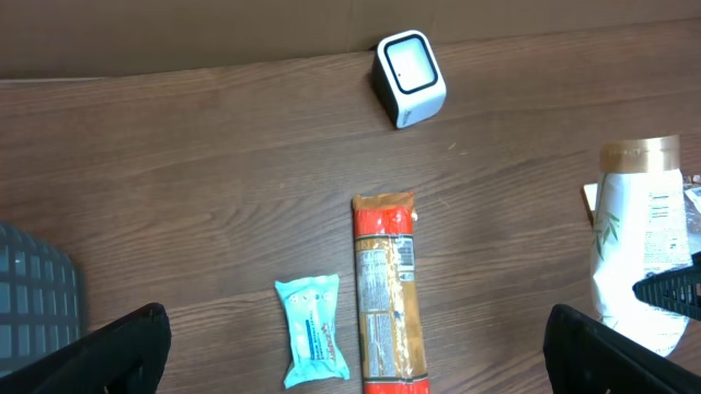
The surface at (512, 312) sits 51.5 cm from the camera.
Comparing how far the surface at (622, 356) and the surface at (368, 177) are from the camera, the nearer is the surface at (622, 356).
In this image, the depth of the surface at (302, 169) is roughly 55.3 cm.
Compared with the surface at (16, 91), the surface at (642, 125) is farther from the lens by 11.7 cm.
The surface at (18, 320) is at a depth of 31.5 cm.
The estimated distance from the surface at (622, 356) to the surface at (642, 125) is 79.0 cm.
